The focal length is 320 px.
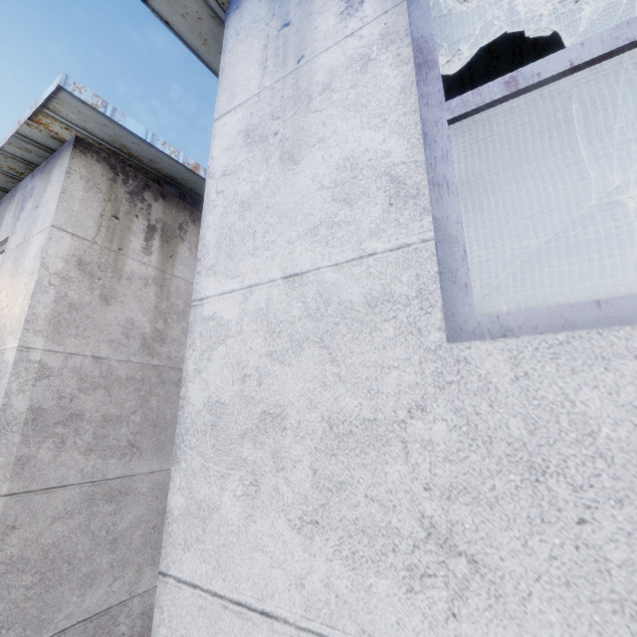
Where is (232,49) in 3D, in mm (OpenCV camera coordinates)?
(-656, -2052, 2428)

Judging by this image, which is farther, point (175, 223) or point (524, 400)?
point (175, 223)

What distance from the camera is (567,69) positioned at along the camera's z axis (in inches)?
46.9

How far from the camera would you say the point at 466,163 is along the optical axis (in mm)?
4883

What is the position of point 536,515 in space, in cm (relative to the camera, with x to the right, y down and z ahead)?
(60, 54, 88)

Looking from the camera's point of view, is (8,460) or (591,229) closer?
(8,460)

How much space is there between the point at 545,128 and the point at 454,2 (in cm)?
240

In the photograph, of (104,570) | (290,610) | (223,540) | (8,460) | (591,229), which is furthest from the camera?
(591,229)

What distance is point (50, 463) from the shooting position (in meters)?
3.26

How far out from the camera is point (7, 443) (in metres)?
3.01

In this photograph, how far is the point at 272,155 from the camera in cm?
186

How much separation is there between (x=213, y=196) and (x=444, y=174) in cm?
142

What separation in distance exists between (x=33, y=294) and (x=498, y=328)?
4.27 metres

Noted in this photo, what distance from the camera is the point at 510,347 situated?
101cm

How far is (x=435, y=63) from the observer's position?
4.94 ft

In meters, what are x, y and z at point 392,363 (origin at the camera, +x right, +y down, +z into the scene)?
(0.28, 0.17, 1.19)

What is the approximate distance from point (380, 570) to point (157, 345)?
167 inches

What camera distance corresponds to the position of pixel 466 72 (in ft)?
11.2

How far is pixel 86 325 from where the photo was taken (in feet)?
12.2

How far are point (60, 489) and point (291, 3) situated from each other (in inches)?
188

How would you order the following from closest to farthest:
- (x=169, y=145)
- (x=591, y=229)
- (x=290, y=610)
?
1. (x=290, y=610)
2. (x=169, y=145)
3. (x=591, y=229)

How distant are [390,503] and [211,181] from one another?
209 cm

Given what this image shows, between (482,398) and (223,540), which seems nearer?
(482,398)
